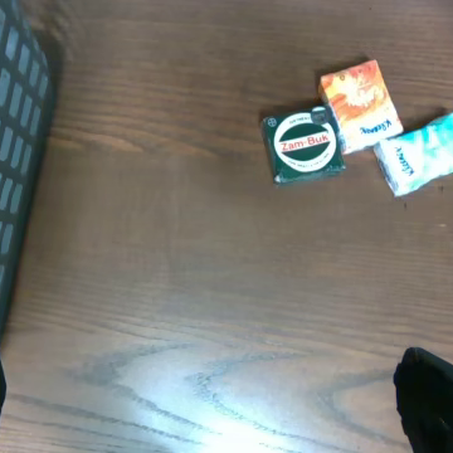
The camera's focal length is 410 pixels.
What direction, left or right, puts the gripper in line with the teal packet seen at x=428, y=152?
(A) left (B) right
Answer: (B)
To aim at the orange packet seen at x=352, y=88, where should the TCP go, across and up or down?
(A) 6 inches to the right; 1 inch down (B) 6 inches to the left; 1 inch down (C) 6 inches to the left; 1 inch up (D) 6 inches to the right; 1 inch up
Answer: (D)
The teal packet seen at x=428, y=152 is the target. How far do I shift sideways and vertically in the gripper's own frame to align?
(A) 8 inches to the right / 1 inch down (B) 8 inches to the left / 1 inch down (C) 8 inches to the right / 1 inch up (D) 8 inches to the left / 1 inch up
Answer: (A)
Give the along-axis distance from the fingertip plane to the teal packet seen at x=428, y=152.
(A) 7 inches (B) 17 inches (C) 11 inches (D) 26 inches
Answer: (C)
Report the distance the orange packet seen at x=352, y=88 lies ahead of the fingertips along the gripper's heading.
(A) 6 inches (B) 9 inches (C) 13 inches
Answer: (C)
